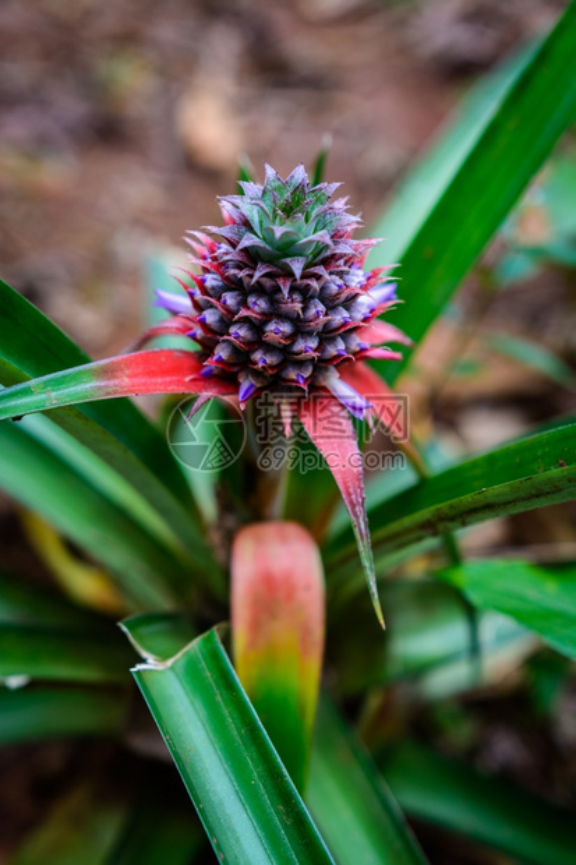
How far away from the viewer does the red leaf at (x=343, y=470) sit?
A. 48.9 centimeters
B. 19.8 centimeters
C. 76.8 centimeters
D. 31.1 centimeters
D.
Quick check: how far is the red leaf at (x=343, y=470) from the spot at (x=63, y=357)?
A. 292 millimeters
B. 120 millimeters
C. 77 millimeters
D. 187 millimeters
B.
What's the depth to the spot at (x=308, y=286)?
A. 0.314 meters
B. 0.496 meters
A.
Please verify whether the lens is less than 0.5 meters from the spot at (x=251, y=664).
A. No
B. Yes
B.
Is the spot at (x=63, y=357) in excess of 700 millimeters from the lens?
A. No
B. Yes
A.
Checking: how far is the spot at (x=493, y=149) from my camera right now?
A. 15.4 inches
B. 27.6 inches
A.
